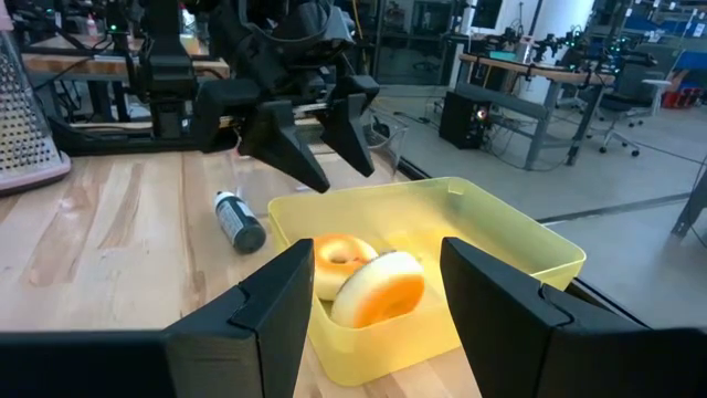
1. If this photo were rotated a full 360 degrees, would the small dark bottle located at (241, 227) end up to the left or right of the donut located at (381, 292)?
left
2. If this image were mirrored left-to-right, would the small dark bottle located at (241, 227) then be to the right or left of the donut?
right
